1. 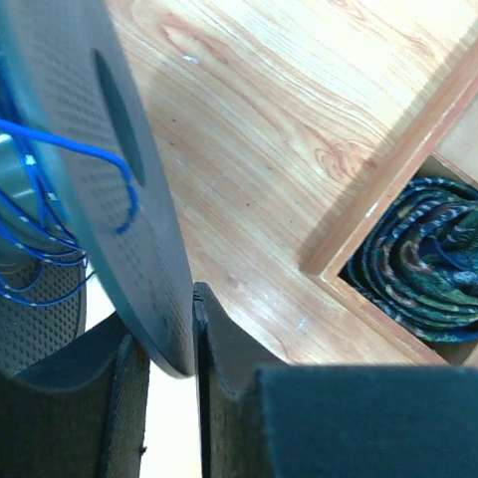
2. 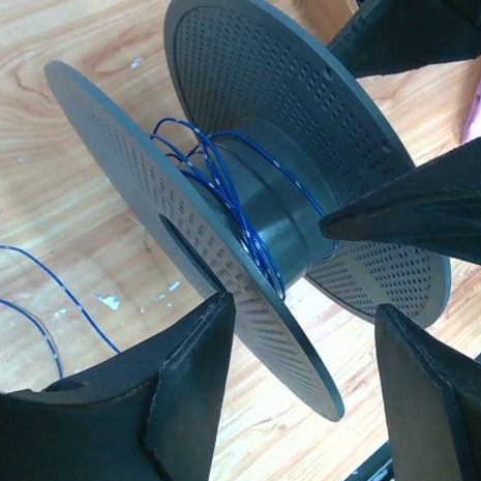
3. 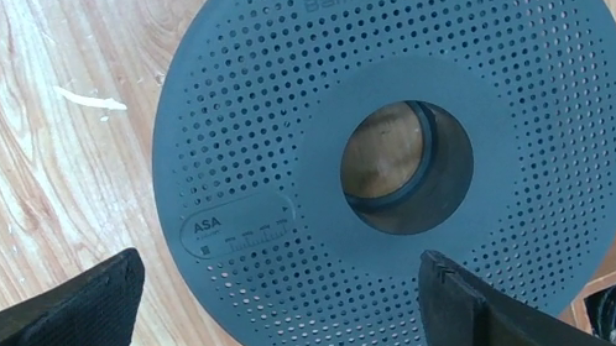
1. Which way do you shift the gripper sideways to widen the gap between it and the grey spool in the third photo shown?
left
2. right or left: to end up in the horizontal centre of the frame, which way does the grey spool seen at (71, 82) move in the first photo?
right
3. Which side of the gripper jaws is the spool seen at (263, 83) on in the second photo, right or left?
left
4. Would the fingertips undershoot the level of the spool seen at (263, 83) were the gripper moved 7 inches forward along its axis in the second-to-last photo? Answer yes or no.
no
